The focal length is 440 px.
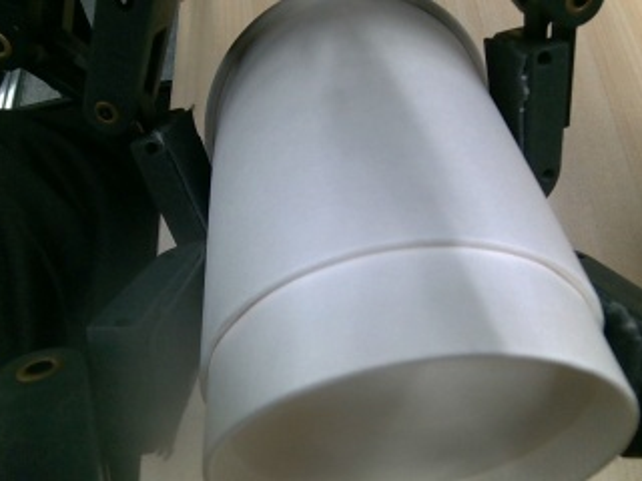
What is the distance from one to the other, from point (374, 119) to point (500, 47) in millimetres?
48

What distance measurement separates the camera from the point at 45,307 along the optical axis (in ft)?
0.66

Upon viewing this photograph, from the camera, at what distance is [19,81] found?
3.056 feet

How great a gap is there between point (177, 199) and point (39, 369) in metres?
0.05

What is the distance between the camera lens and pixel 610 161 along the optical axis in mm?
169

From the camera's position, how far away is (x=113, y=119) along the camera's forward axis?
91 mm

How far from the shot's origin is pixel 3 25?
0.275 ft

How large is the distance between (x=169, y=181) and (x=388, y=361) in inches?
2.94

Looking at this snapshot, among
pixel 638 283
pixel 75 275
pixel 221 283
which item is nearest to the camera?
pixel 221 283

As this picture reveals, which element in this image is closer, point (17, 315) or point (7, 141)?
point (17, 315)

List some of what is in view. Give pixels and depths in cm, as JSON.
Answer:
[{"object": "cups", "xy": [376, 181], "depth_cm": 5.8}]

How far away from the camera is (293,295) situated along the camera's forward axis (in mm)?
51

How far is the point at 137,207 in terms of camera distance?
24.5 centimetres

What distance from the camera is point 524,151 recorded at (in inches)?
3.92

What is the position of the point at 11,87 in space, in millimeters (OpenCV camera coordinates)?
(-656, -326, 928)

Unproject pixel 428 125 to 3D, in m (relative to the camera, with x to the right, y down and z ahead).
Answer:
(0.016, -0.018, 0.066)

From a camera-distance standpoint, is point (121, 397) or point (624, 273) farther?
point (624, 273)

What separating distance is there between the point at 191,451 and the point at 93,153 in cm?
18.6
